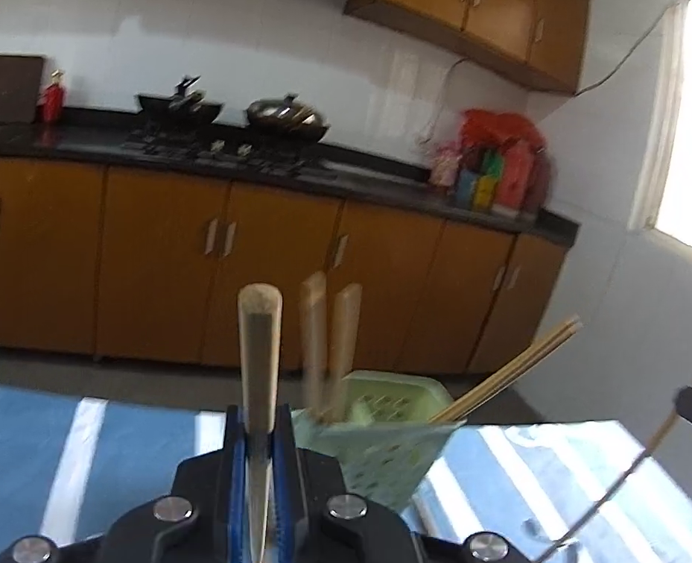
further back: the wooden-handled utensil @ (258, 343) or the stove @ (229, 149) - the stove
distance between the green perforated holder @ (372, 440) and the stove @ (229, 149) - 1.35 m
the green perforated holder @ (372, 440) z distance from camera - 0.31 m
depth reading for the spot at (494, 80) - 2.12 m
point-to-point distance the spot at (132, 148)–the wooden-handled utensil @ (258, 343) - 1.39 m
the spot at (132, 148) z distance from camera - 1.26 m
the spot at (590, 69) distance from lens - 1.81 m
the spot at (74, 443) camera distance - 0.35 m
